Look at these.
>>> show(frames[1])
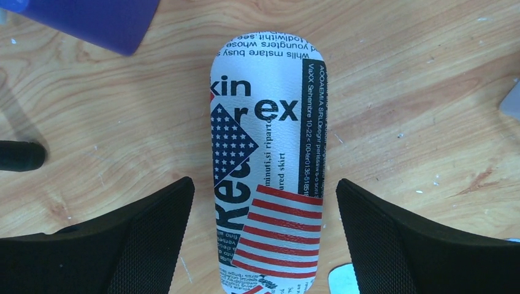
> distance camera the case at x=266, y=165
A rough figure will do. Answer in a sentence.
The case at x=266, y=165 has a depth from the camera of 13 centimetres.
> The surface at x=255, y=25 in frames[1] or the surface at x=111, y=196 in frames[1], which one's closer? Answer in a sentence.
Between the surface at x=111, y=196 in frames[1] and the surface at x=255, y=25 in frames[1], the lens is nearest to the surface at x=255, y=25 in frames[1].
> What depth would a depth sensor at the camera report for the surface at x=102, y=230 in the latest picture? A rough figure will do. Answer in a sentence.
The camera sees the surface at x=102, y=230 in the latest picture at a depth of 7 centimetres.
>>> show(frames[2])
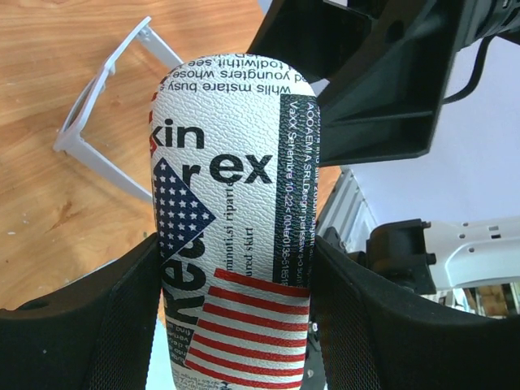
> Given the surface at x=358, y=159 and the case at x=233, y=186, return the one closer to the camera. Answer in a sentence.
The surface at x=358, y=159 and the case at x=233, y=186 differ in depth, and the closer of them is the case at x=233, y=186.
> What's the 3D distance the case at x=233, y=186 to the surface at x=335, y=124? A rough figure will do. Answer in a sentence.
The distance of the case at x=233, y=186 from the surface at x=335, y=124 is about 7 centimetres.
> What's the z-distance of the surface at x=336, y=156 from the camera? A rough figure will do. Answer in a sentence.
The surface at x=336, y=156 is at a depth of 18 centimetres.
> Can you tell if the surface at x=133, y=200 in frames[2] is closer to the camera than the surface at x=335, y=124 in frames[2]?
No
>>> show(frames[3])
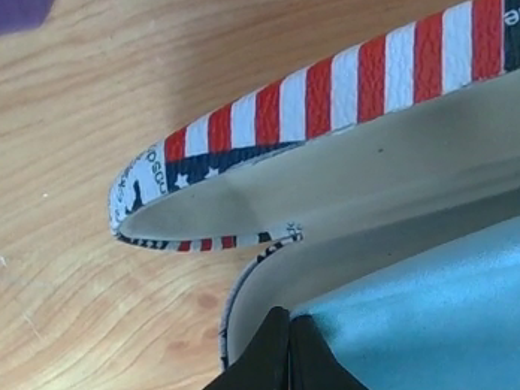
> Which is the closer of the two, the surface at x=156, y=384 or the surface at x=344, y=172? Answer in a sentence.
Between the surface at x=344, y=172 and the surface at x=156, y=384, the nearer to the camera turns out to be the surface at x=344, y=172.
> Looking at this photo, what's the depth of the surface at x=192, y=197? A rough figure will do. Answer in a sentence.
The estimated depth of the surface at x=192, y=197 from the camera is 14 centimetres.
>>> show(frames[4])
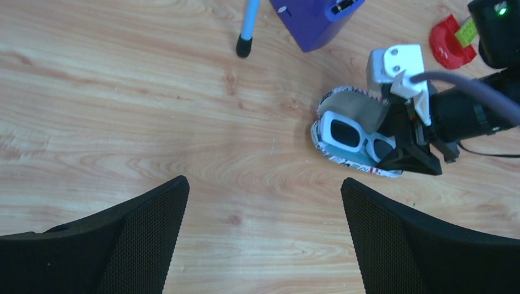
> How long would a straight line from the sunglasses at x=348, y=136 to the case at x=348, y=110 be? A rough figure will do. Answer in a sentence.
The segment joining the sunglasses at x=348, y=136 and the case at x=348, y=110 has a length of 4 centimetres.
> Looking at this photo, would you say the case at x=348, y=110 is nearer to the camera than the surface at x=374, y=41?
Yes
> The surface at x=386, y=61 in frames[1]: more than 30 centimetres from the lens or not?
No
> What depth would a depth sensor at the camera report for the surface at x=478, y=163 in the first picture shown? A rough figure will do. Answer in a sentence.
From the lens, the surface at x=478, y=163 in the first picture shown is about 16 centimetres away.
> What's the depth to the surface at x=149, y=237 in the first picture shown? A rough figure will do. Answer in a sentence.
Along the camera's viewing axis, the surface at x=149, y=237 in the first picture shown is 10 centimetres out.
